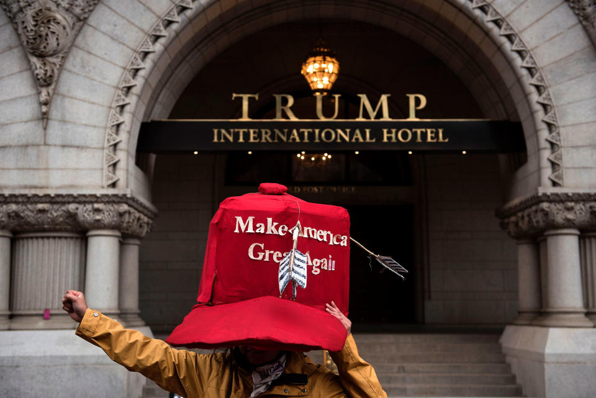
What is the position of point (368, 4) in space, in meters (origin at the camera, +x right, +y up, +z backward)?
(1.30, 3.58, -12.80)

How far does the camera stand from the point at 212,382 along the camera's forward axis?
371 cm

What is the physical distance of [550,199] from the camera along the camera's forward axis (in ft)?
36.2

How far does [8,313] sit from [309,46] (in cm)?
1018

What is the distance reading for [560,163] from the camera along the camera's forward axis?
1114 cm

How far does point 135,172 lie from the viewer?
38.5ft

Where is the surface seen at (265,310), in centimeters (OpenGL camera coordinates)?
(-16, -55, -341)

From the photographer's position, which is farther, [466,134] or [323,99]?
[323,99]

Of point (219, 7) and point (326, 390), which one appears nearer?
point (326, 390)

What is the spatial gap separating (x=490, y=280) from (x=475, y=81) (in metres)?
6.15

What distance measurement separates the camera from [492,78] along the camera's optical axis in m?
12.5

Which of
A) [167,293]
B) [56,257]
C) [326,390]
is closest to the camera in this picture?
[326,390]

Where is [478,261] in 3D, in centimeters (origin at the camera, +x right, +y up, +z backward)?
(452, -156, -1734)

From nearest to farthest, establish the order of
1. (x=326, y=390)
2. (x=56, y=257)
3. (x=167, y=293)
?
(x=326, y=390)
(x=56, y=257)
(x=167, y=293)

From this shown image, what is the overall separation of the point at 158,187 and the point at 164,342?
46.2 ft

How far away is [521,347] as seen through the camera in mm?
11562

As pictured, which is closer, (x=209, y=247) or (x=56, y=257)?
(x=209, y=247)

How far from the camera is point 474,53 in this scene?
12445 mm

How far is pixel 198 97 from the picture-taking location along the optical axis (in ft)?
58.0

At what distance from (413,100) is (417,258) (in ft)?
21.9

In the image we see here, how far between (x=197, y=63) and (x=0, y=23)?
339 centimetres

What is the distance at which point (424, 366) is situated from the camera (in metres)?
12.2

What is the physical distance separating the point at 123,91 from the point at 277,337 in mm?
8922
